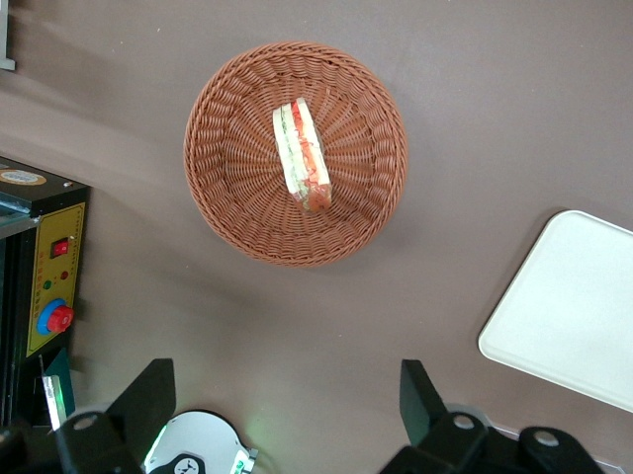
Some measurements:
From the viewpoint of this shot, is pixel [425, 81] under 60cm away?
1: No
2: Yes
2
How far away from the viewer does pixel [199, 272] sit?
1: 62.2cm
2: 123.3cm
1
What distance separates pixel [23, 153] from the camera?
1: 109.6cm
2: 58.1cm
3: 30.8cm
2
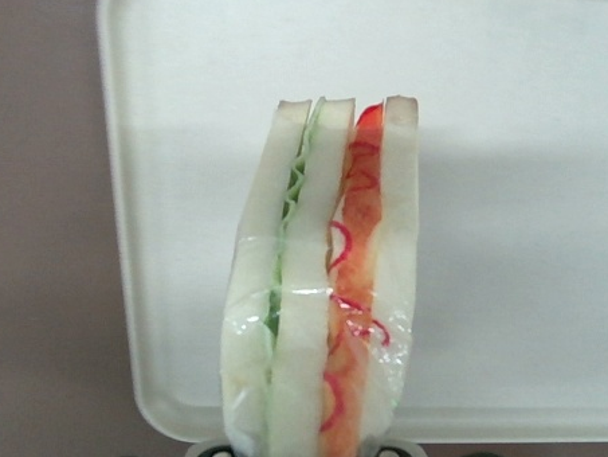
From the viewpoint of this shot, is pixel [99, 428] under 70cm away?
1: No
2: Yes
2
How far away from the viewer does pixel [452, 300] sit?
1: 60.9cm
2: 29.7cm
2
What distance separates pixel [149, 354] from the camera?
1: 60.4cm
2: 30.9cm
2
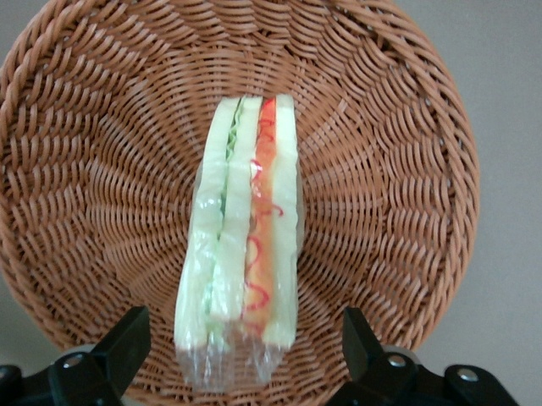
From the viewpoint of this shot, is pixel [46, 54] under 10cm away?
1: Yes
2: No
2
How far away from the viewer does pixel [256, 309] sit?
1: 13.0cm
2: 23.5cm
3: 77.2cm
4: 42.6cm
1
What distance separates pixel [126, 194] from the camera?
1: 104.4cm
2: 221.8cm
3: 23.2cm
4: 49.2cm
3
